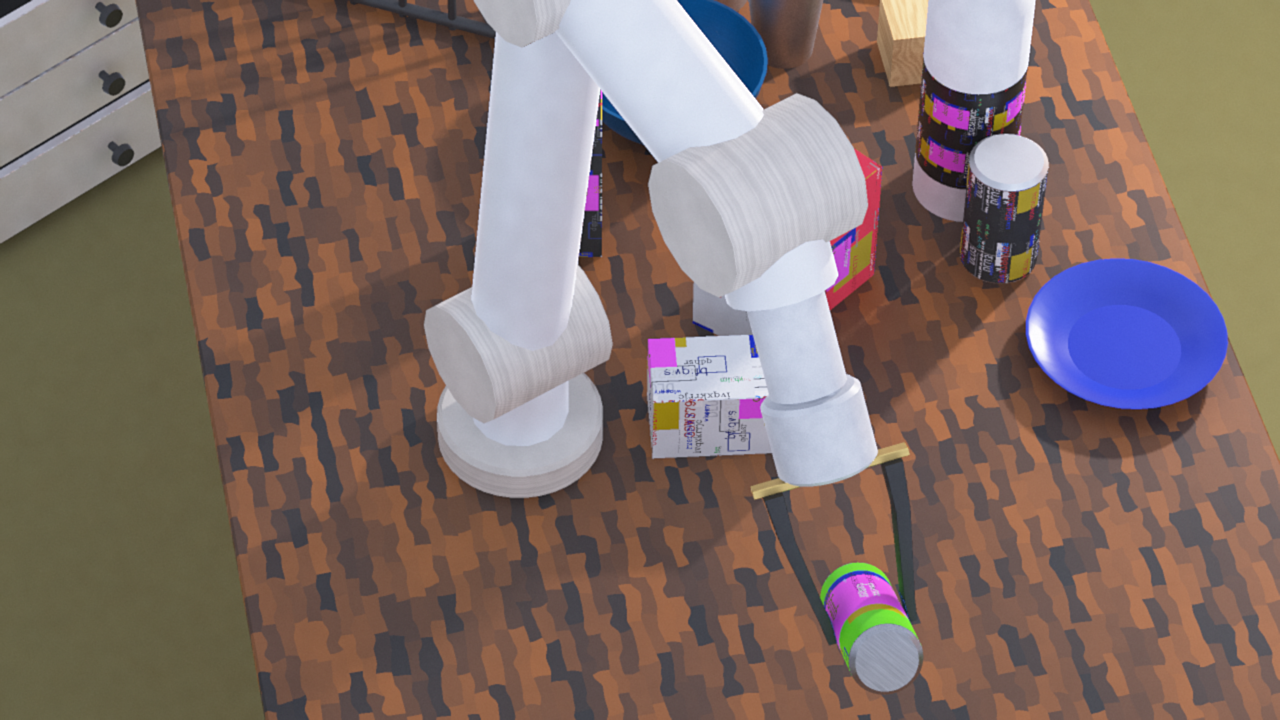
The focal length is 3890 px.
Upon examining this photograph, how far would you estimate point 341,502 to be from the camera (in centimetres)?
314.7

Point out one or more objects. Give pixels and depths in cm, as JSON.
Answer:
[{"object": "can", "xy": [1003, 208], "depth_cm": 323.6}, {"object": "plate", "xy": [1126, 333], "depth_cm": 326.9}]

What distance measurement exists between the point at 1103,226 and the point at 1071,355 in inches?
6.18

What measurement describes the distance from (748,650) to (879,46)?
68.7cm

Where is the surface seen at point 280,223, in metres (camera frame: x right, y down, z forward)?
(-0.310, -0.118, 3.351)

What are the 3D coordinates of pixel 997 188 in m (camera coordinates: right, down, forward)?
(0.296, -0.142, 3.221)

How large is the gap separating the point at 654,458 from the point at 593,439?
0.06 metres

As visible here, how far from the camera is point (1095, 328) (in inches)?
128.83

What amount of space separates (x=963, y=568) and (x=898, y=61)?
54.8 cm

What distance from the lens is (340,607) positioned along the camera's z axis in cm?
307.6

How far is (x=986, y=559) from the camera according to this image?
10.214ft

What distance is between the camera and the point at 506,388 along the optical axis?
304.8cm

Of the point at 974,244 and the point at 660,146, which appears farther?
the point at 974,244

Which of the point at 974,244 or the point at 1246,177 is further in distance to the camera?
the point at 1246,177

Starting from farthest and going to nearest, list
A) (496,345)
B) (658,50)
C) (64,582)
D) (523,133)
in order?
(64,582), (496,345), (523,133), (658,50)

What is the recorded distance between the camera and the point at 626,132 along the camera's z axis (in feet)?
11.03

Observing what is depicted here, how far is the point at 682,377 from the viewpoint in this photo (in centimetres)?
314.4

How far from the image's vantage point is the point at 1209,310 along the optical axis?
10.713ft
